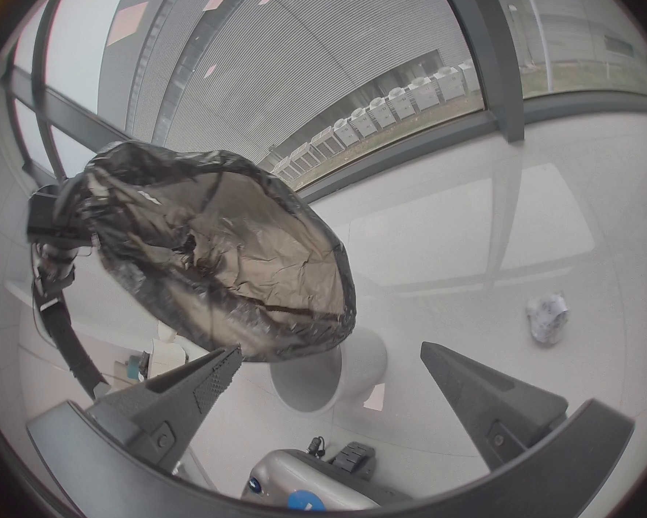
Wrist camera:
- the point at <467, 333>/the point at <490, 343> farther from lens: point at <467, 333>
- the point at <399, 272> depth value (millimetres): 514
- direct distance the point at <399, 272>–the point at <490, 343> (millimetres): 295
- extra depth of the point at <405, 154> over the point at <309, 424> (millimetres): 85
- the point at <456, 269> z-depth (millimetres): 406
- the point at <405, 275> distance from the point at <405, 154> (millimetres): 446
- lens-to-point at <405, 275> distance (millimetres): 500
